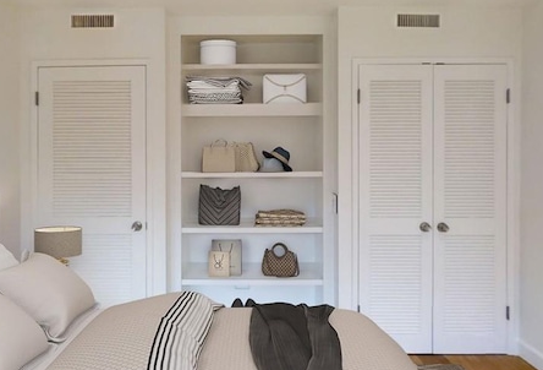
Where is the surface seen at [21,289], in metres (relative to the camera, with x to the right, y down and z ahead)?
(-0.95, 0.40, 1.95)

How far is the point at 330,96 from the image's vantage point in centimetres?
354

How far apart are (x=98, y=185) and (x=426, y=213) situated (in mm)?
2208

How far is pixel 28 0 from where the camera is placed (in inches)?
127

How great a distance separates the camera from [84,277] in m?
3.50

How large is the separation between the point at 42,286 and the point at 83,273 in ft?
5.03

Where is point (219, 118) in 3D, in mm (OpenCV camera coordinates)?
(-402, -517, 3960)

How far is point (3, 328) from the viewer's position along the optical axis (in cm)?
162

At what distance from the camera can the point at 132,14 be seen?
3393mm

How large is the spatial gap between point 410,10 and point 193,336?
261 centimetres

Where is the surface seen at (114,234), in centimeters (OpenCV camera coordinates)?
(-106, 33, 347)

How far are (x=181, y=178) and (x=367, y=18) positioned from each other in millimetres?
1675

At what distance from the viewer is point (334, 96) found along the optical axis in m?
3.49

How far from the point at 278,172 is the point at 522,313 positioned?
1907 mm

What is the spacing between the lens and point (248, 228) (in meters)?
3.54

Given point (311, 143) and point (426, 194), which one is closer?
point (426, 194)

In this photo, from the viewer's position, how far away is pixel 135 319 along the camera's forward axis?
5.85ft

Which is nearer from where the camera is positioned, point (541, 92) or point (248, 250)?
point (541, 92)

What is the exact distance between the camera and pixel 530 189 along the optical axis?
129 inches

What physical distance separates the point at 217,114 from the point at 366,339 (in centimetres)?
213
